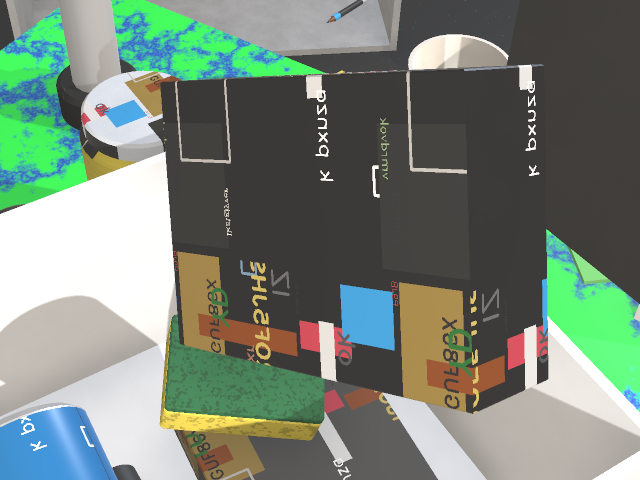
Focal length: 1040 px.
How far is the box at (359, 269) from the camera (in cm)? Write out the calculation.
True span: about 14.9 cm
Endpoints: (351, 72), (365, 387)
Span in the image = sqrt((365 - 351)^2 + (387 - 72)^2) = 315 px
Distance = focal length * true span / span in the image = 1040 * 14.9 / 315 = 49.2 cm
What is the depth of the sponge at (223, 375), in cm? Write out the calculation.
True span: about 9.5 cm
Endpoints: (164, 371), (323, 384)
Span in the image = sqrt((323 - 164)^2 + (384 - 371)^2) = 160 px
Distance = focal length * true span / span in the image = 1040 * 9.5 / 160 = 61.8 cm
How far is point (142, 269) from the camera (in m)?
0.662
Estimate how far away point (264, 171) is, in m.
0.527
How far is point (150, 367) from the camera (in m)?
0.712
